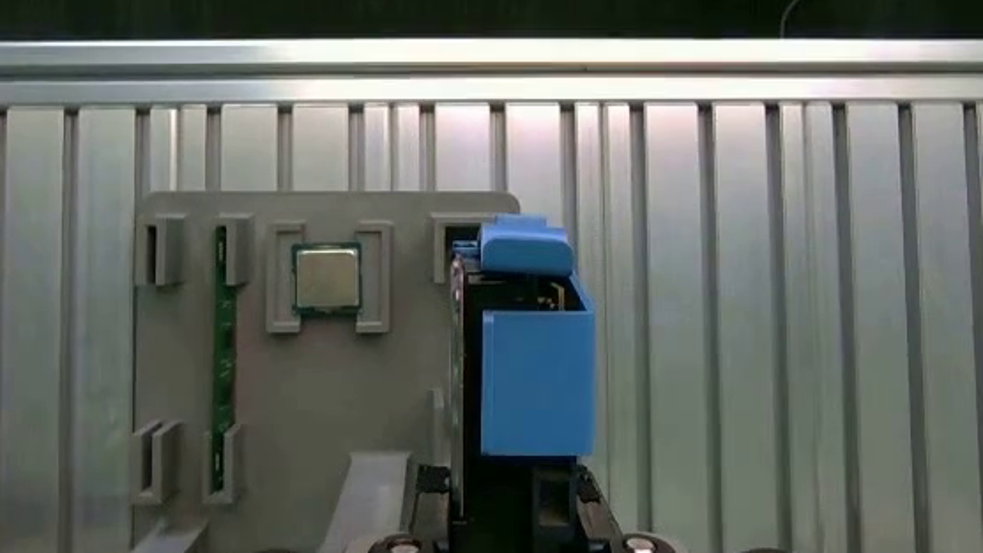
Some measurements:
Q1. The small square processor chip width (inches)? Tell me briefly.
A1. I'd estimate 1.3 inches.

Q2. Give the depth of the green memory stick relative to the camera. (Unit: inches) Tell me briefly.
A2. Around 14.1 inches.

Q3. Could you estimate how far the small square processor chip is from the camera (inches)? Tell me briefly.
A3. It's about 14.4 inches away.

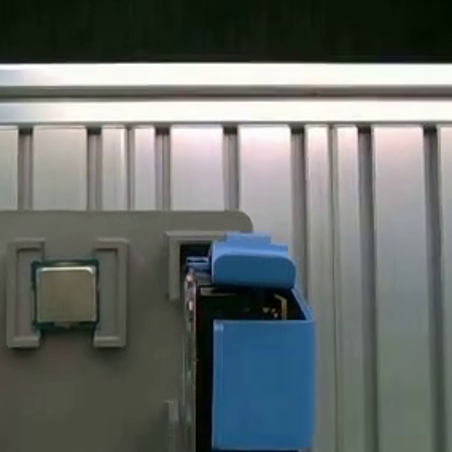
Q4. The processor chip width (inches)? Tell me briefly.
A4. I'd estimate 1.4 inches.

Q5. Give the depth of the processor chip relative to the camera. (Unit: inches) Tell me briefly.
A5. Around 13.4 inches.

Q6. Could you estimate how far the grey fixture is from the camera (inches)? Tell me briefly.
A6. It's about 13.8 inches away.

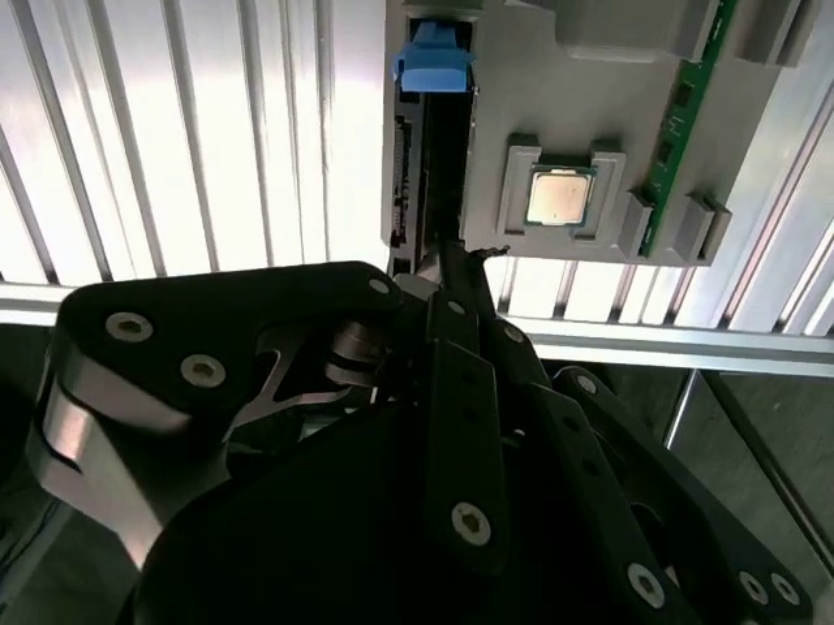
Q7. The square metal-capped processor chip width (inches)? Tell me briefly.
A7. I'd estimate 1.3 inches.

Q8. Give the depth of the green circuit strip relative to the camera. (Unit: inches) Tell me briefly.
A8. Around 10.1 inches.

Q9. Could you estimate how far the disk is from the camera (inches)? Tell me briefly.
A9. It's about 5.9 inches away.

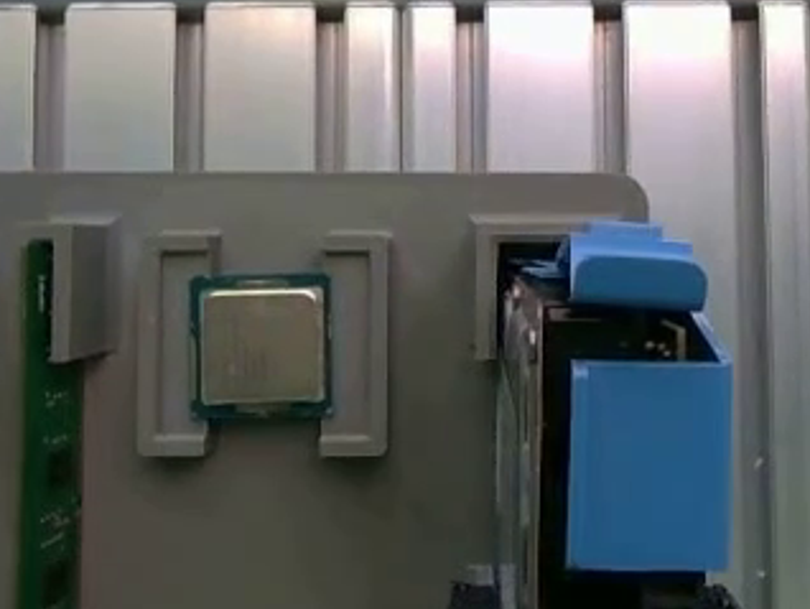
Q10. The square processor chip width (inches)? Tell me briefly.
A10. I'd estimate 1.4 inches.

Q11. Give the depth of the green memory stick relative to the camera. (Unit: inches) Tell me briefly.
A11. Around 9.8 inches.

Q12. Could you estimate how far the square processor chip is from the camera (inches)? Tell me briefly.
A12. It's about 10.2 inches away.

